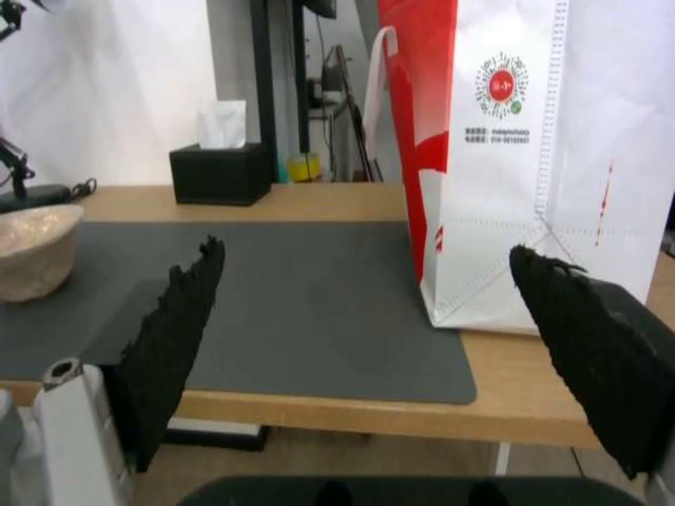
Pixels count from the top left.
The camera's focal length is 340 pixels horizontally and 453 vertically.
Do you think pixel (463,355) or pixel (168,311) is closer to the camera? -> pixel (168,311)
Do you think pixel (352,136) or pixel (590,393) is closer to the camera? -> pixel (590,393)
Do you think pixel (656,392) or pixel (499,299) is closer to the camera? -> pixel (656,392)
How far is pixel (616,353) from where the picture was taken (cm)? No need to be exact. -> 8
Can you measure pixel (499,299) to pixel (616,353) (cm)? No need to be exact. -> 30
